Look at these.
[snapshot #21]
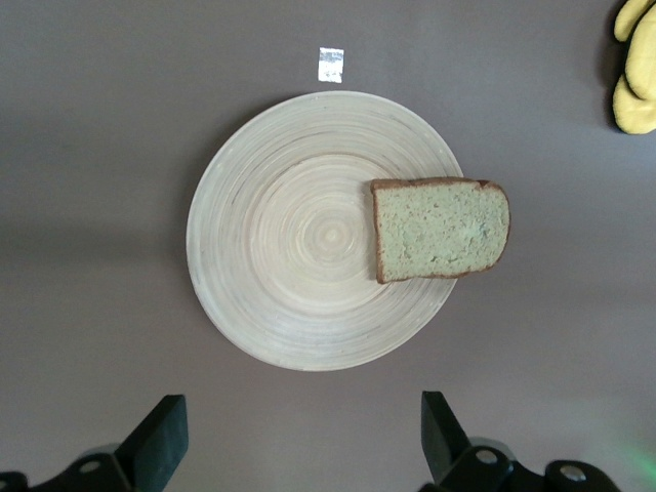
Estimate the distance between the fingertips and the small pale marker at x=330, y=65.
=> 33 cm
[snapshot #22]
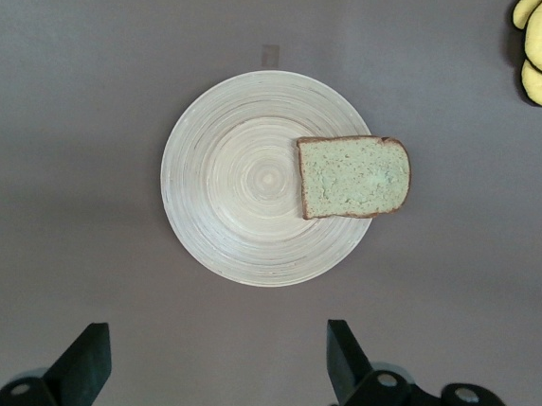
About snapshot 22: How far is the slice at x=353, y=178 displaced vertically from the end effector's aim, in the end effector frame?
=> 5 cm up
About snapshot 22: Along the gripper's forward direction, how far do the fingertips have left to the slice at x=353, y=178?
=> 32 cm
